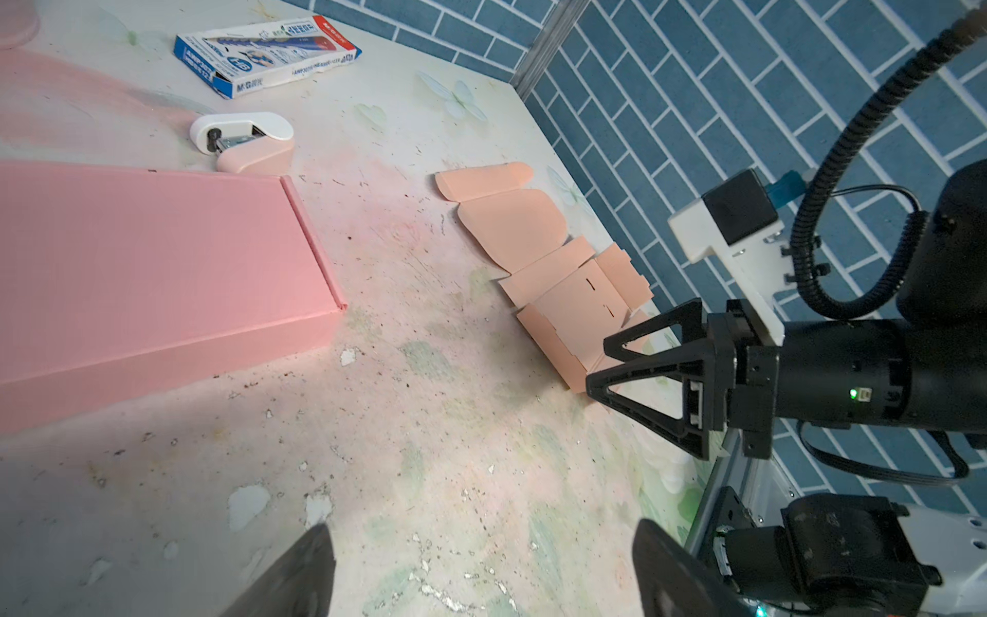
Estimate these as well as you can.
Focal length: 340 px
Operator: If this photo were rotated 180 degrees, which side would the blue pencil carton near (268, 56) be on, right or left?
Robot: right
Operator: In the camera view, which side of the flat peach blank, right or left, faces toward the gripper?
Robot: left
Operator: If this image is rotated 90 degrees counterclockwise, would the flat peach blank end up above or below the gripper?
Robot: above
